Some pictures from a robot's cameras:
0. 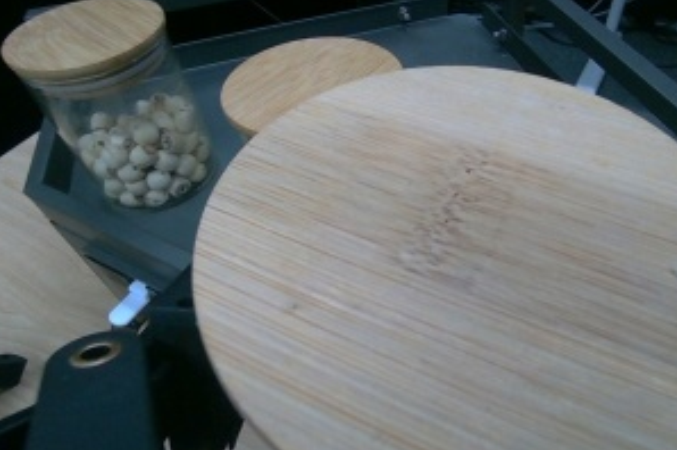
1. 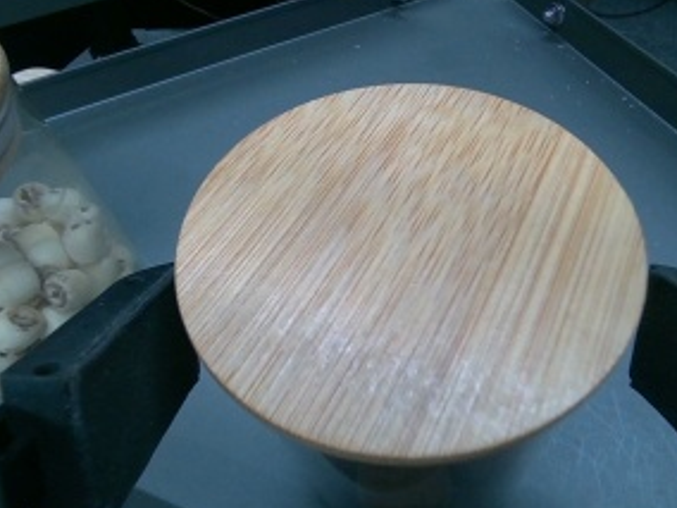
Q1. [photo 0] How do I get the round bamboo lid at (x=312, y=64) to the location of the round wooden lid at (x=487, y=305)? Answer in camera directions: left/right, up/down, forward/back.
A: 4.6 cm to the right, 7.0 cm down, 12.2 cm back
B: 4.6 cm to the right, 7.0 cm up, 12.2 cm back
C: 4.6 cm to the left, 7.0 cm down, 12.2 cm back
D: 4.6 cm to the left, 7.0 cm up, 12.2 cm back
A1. A

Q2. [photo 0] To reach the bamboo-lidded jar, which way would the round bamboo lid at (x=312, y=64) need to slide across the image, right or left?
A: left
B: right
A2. A

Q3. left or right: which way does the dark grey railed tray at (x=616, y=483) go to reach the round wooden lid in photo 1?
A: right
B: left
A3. B

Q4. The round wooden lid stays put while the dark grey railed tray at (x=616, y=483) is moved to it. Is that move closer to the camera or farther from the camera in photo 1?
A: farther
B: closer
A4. B

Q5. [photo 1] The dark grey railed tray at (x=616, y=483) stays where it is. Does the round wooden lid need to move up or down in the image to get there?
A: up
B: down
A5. B

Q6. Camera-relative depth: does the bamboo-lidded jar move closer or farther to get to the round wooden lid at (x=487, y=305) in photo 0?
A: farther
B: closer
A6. B

